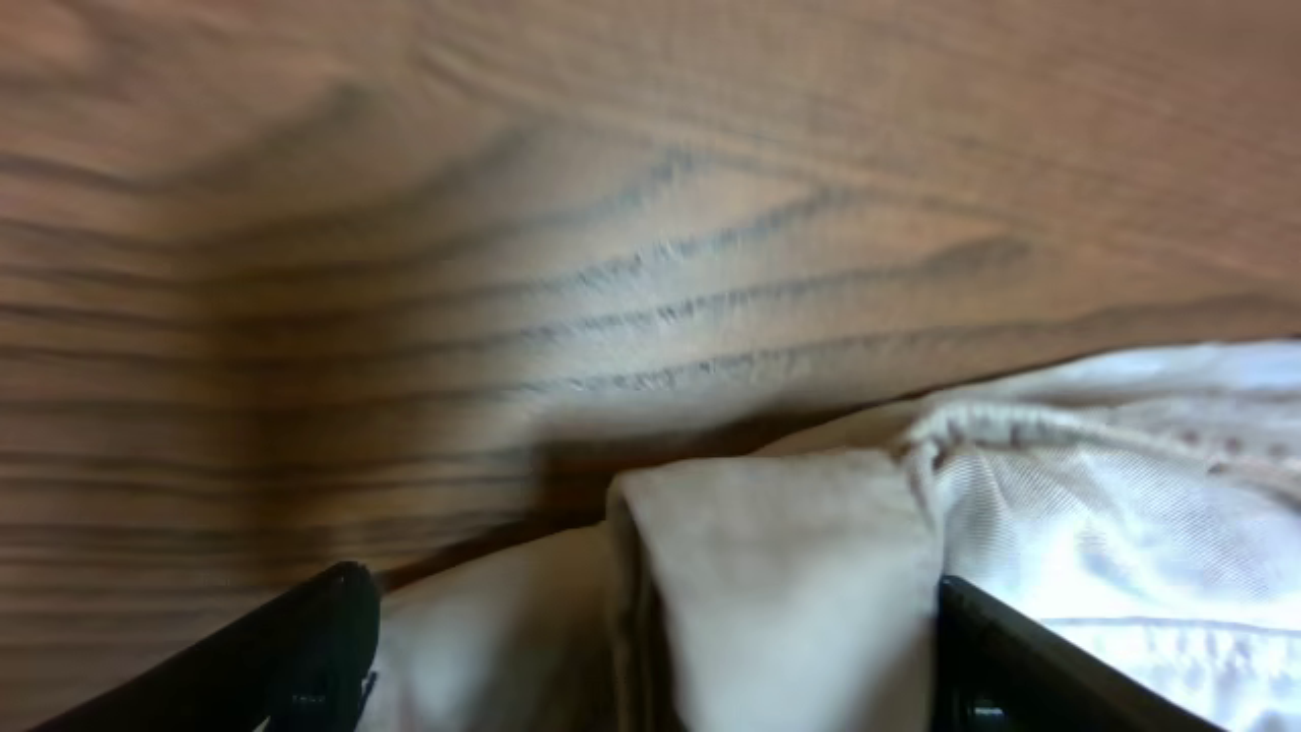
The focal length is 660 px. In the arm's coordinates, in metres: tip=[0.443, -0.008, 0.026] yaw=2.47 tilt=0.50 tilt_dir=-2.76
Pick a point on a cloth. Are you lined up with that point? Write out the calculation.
Cloth: pixel (1086, 480)
Going straight down, the gripper lands at: (646, 601)
Offset right in the image ≈ 0.104 m
Offset up in the image ≈ 0.009 m
Image right, in the arm's axes = (cos(yaw), sin(yaw)) = (cos(2.47), sin(2.47)) = (-0.783, 0.622)
Image up, in the arm's axes = (-sin(yaw), cos(yaw)) = (-0.622, -0.783)
Move = offset right × image right + offset up × image up = 0.104 × (-0.783, 0.622) + 0.009 × (-0.622, -0.783) = (-0.087, 0.058) m
Target = tip + move = (0.443, -0.008) + (-0.087, 0.058) = (0.356, 0.050) m
Distance to move = √((-0.087)² + 0.058²) = 0.105 m
Lined up (within 0.02 m)? 0.105 ≥ 0.02, so no
